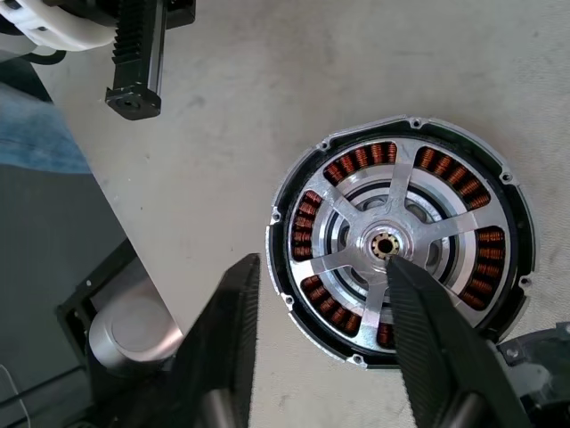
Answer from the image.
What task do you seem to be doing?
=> I seem to be reaching for a round motor part on the table to handle or assemble it.
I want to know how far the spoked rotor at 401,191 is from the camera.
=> 12.1 centimeters
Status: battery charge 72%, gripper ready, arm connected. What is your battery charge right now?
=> 72%
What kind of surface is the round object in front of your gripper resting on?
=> A plain light grey tabletop
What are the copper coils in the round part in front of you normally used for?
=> Creating a magnetic field in a motor
